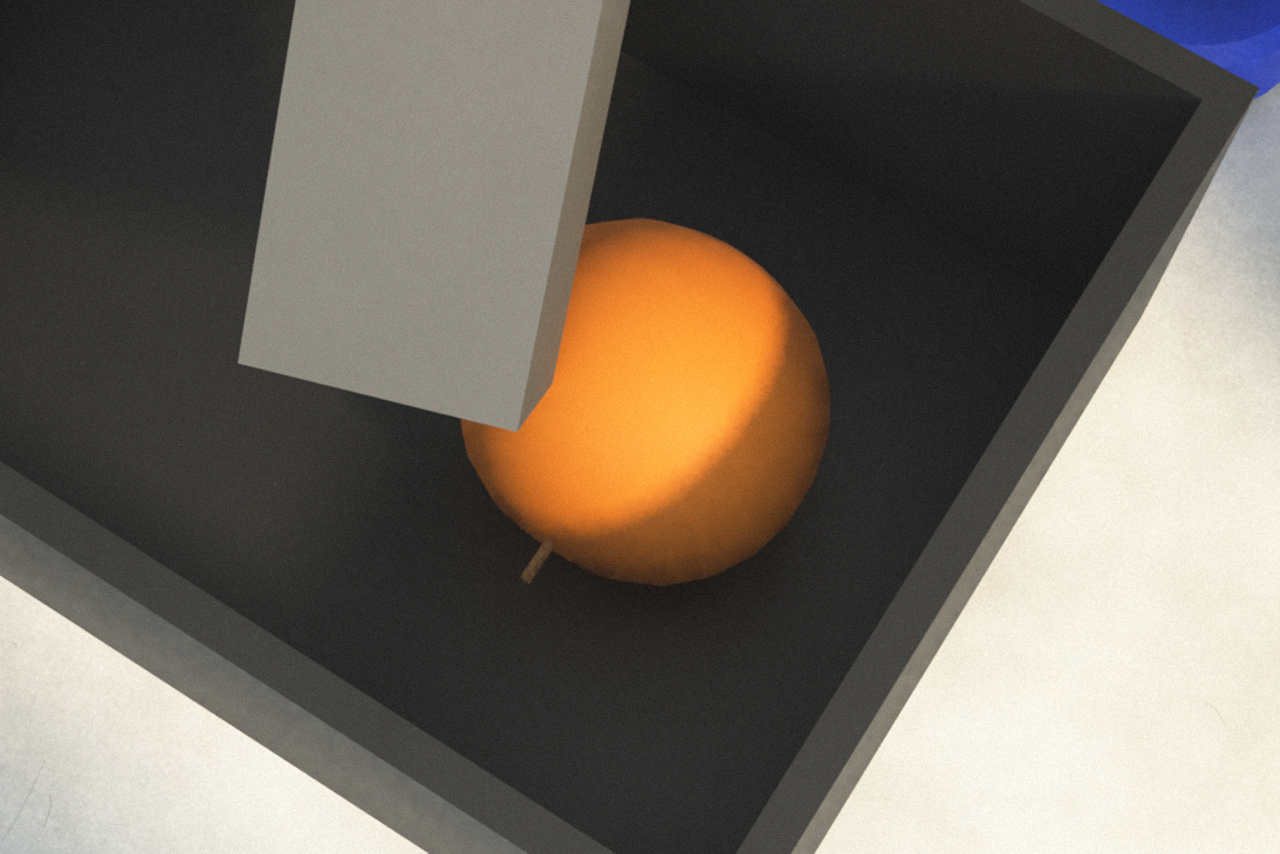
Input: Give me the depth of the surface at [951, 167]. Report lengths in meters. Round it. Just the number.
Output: 0.55
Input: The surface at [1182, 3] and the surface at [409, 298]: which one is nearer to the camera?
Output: surface at [409, 298]
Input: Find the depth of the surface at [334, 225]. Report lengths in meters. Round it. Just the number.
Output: 0.45
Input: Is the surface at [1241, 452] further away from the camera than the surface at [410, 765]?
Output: yes
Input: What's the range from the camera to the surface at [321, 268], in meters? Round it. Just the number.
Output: 0.45
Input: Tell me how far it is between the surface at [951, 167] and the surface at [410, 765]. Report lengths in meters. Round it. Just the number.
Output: 0.21
